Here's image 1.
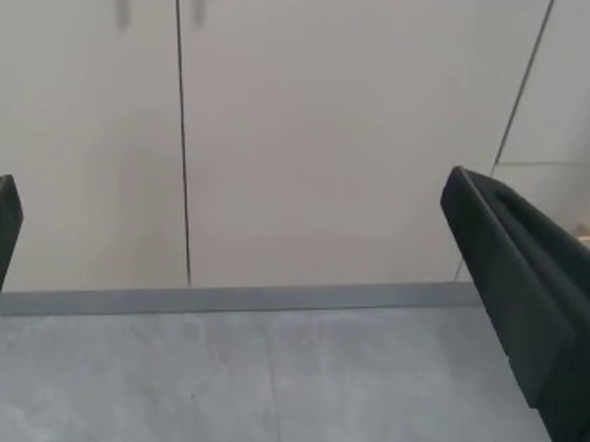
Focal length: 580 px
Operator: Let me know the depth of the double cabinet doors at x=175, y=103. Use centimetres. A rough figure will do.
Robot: 70 centimetres.
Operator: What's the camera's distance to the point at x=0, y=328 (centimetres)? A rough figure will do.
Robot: 95 centimetres.
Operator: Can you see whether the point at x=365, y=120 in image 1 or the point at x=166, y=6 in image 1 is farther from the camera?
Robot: The point at x=365, y=120 in image 1.
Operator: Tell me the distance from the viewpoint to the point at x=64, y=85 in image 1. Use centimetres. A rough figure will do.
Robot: 66 centimetres.
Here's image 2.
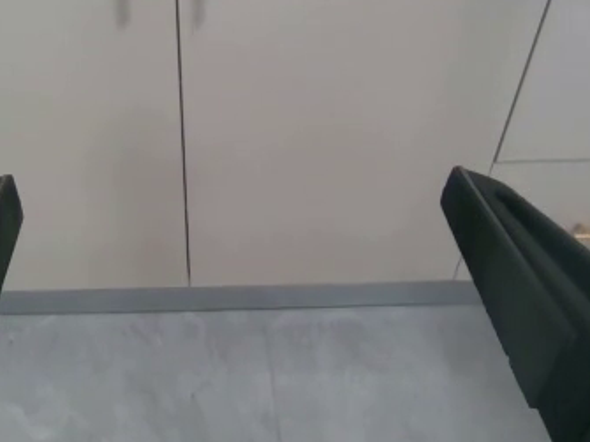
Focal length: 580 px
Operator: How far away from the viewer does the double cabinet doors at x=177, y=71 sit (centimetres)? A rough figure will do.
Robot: 68 centimetres.
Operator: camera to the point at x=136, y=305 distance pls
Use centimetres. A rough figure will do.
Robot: 100 centimetres.
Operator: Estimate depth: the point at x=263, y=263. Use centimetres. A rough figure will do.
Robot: 90 centimetres.
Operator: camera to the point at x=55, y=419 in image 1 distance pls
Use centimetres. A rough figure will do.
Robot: 83 centimetres.
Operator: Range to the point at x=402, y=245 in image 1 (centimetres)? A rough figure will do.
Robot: 91 centimetres.
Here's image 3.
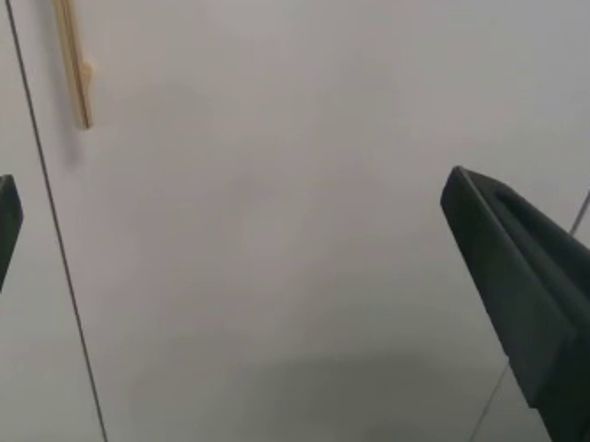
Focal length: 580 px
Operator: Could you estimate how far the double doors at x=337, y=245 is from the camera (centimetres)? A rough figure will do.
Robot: 49 centimetres.
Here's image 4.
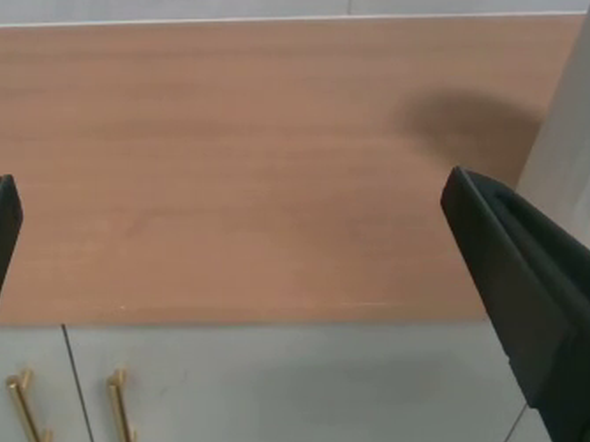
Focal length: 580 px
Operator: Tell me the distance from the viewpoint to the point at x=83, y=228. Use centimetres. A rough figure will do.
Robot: 48 centimetres.
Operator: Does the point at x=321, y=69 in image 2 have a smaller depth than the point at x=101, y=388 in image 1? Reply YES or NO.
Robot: YES.
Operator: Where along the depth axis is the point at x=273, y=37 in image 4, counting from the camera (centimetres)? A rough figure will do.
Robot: 85 centimetres.
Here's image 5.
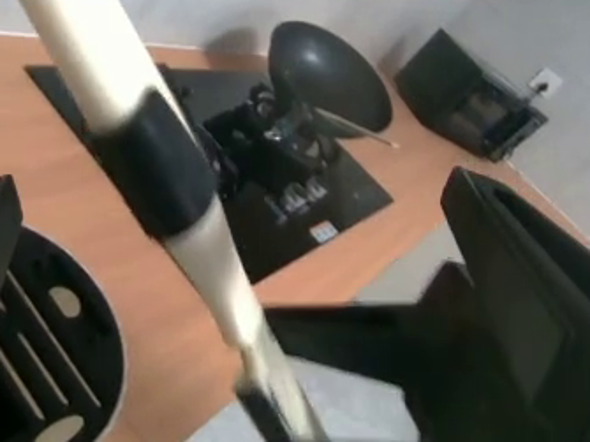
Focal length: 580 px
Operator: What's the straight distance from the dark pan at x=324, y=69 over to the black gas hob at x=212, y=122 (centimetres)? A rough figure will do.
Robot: 27 centimetres.
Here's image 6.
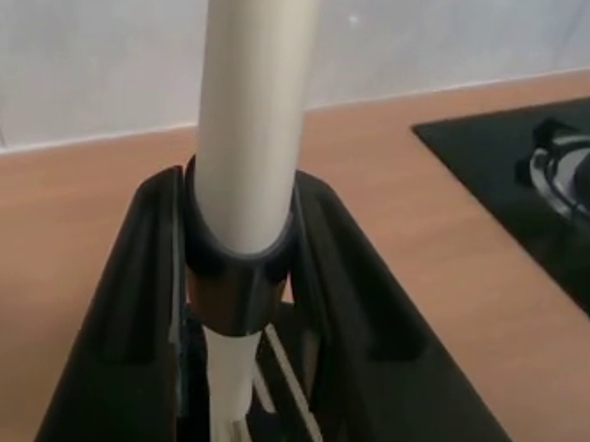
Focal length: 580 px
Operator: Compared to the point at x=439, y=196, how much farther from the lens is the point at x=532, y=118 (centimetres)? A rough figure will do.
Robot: 16 centimetres.
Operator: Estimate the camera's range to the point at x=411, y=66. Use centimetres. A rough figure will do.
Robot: 85 centimetres.
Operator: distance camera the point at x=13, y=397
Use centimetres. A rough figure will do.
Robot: 42 centimetres.
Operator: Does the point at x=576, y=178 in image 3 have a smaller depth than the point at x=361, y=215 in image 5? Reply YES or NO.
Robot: YES.
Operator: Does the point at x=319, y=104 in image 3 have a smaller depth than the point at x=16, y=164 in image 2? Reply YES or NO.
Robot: YES.
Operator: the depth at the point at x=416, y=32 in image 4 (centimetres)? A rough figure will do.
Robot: 90 centimetres.
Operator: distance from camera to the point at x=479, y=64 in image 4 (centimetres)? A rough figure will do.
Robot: 81 centimetres.
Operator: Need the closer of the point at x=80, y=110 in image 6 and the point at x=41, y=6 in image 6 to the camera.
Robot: The point at x=41, y=6 in image 6.
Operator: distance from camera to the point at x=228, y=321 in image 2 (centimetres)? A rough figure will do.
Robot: 102 centimetres.
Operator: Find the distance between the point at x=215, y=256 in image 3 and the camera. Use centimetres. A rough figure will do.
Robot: 48 centimetres.
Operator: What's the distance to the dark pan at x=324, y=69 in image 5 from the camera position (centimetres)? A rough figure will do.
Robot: 110 centimetres.
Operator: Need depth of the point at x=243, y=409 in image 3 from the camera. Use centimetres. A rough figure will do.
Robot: 64 centimetres.
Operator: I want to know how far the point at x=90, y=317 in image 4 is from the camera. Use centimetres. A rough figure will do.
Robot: 41 centimetres.
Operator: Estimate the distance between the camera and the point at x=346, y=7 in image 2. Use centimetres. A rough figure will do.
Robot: 66 centimetres.
